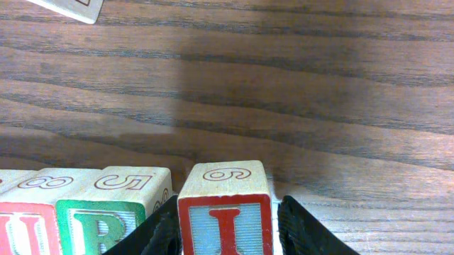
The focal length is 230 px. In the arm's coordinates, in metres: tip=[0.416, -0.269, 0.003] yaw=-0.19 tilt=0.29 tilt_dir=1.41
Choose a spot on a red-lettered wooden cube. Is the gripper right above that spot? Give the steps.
Red-lettered wooden cube: pixel (224, 199)
Spot straight below the gripper: (226, 209)
Gap right in the image ≈ -0.001 m
Gap up in the image ≈ 0.015 m
Image right, in the arm's axes = (cos(yaw), sin(yaw)) = (cos(-0.19), sin(-0.19)) = (0.982, -0.189)
Image up, in the arm's axes = (-sin(yaw), cos(yaw)) = (0.189, 0.982)
Move = gap right × image right + gap up × image up = -0.001 × (0.982, -0.189) + 0.015 × (0.189, 0.982) = (0.002, 0.015) m
New position = tip + move = (0.416, -0.269) + (0.002, 0.015) = (0.418, -0.254) m
Distance to move = √(0.002² + 0.015²) = 0.015 m
Lined up (within 0.02 m)? 0.015 < 0.02, so yes
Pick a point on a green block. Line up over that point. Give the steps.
Green block: pixel (98, 222)
Spot straight below the gripper: (226, 209)
Gap right in the image ≈ -0.041 m
Gap up in the image ≈ 0.006 m (as if seen from straight overhead; perspective puts the point's pixel below the landing spot)
Image right, in the arm's axes = (cos(yaw), sin(yaw)) = (cos(-0.19), sin(-0.19)) = (0.982, -0.189)
Image up, in the arm's axes = (-sin(yaw), cos(yaw)) = (0.189, 0.982)
Move = gap right × image right + gap up × image up = -0.041 × (0.982, -0.189) + 0.006 × (0.189, 0.982) = (-0.039, 0.014) m
New position = tip + move = (0.416, -0.269) + (-0.039, 0.014) = (0.377, -0.255) m
Distance to move = √((-0.039)² + 0.014²) = 0.041 m
Already lined up (within 0.02 m)? 0.041 ≥ 0.02, so no
